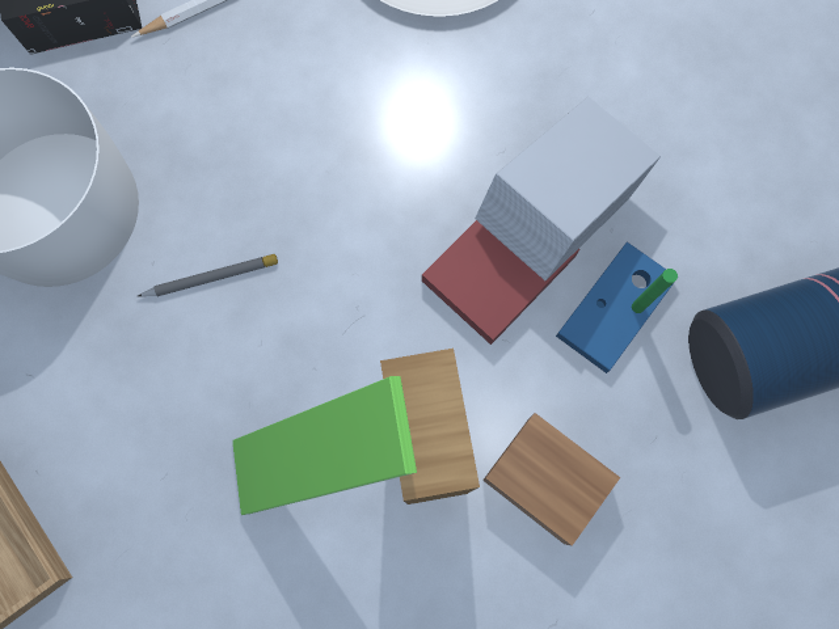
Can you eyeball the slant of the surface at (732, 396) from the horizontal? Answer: approx. 90 degrees
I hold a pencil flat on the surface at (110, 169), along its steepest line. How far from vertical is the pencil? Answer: approx. 1 degree
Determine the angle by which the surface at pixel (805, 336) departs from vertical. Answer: approx. 88 degrees
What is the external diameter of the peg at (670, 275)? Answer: approx. 0.008 m
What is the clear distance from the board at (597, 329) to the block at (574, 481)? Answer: approx. 0.052 m
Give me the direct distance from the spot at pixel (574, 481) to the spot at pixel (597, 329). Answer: approx. 0.096 m
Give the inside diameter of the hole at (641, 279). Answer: approx. 0.012 m
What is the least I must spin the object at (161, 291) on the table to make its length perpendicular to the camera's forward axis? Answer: approx. 16 degrees
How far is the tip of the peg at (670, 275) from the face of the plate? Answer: approx. 0.067 m
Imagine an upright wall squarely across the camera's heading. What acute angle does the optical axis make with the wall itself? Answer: approx. 14 degrees
